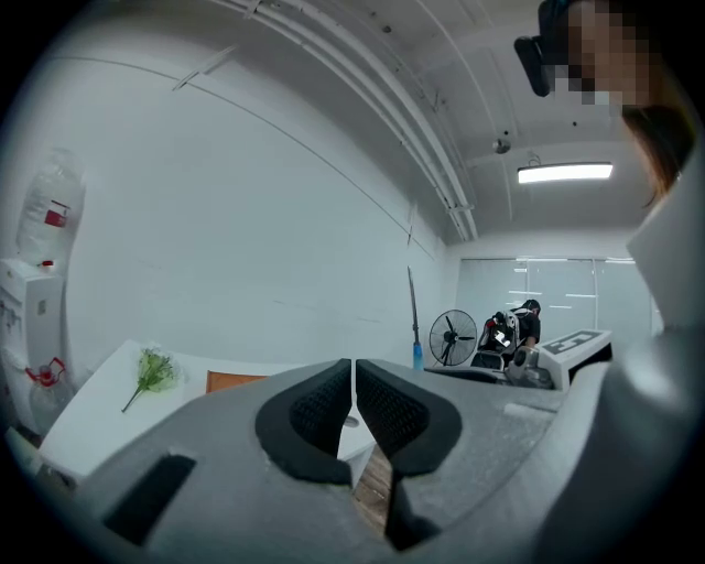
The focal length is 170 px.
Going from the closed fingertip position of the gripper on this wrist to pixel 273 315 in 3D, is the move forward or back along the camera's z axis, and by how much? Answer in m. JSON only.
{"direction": "forward", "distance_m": 0.826}

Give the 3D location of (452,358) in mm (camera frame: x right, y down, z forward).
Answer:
(1444, 1148, 2094)

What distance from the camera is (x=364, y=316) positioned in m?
1.46

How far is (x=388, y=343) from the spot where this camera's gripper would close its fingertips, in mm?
1775

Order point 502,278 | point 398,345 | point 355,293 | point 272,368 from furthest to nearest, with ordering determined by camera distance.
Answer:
point 502,278 → point 398,345 → point 355,293 → point 272,368

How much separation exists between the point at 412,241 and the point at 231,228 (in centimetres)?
190.0

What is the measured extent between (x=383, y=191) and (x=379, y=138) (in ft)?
2.39

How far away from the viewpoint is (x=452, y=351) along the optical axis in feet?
6.95

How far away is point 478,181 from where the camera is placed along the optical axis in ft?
7.70

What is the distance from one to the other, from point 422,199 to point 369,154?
117.7 centimetres

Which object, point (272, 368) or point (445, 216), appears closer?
point (272, 368)

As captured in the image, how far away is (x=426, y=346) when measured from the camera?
2426 mm

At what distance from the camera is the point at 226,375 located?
0.41 meters

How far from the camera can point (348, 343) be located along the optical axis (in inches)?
52.88

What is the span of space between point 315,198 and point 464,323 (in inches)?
95.64

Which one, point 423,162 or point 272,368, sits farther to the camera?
point 423,162

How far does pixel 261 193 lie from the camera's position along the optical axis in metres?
0.85

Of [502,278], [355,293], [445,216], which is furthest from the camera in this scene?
[445,216]

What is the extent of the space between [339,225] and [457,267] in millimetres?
2412

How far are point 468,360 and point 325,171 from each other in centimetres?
312.6

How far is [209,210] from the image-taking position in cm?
67.2

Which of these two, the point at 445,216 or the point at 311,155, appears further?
the point at 445,216

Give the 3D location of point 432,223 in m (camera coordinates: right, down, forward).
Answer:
(1.281, -0.930, 2.474)

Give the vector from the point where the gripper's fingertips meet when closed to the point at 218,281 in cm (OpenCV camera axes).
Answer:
(-71.1, -4.7, 62.1)

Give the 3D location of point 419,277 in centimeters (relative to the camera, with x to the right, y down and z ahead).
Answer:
(88.6, -4.3, 215.1)

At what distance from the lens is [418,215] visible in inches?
84.16

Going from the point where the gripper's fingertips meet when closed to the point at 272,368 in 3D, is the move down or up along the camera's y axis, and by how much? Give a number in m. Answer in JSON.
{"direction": "down", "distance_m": 0.393}
